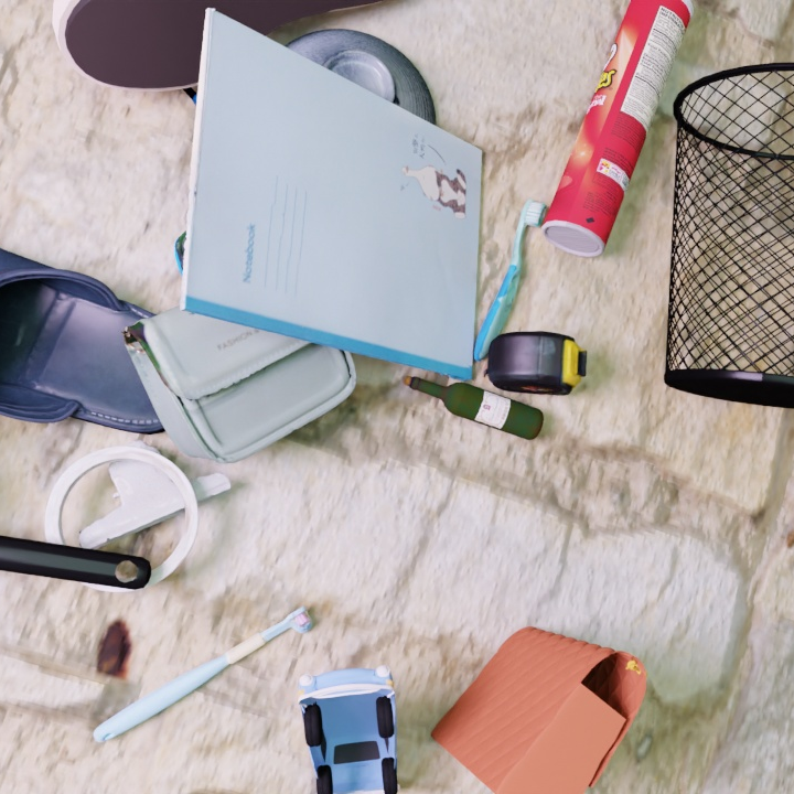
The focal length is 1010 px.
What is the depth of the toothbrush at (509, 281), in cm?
76.0
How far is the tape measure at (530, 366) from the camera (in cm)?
73.0
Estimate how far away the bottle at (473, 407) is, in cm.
73.7
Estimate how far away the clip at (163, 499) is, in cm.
66.5
